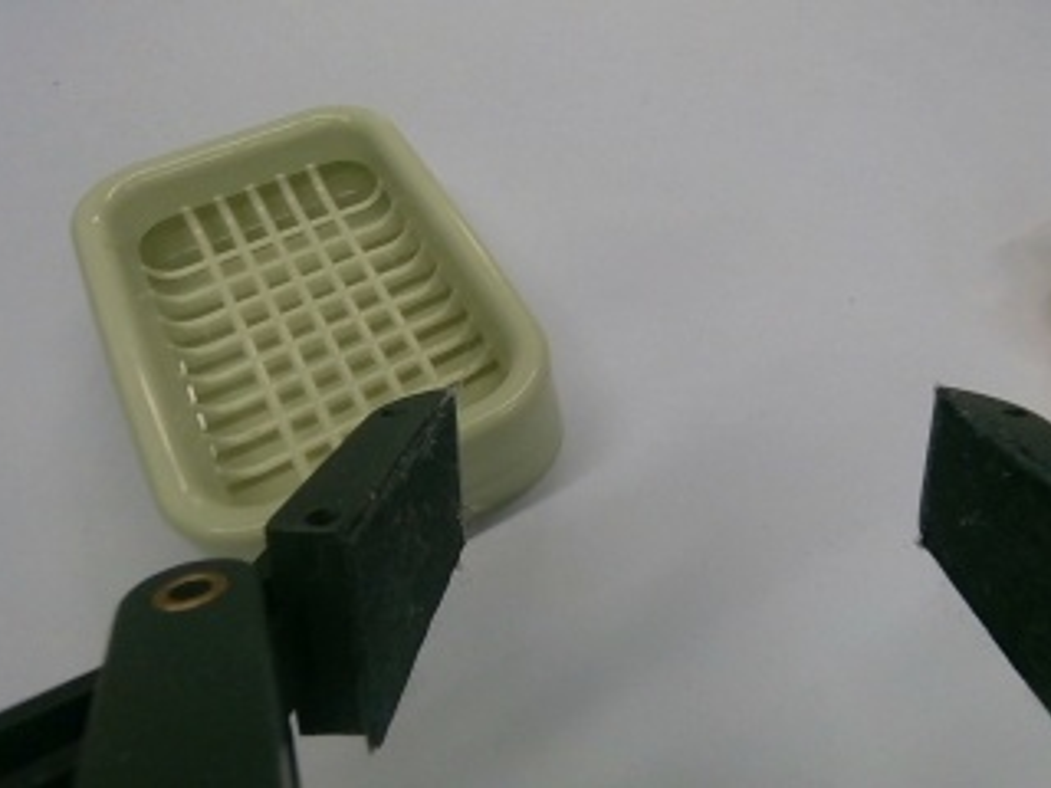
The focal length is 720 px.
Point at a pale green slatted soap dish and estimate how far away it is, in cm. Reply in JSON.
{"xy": [307, 297], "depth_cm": 18.2}
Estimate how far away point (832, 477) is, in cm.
17.8
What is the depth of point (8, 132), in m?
0.239
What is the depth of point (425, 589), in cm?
8.3
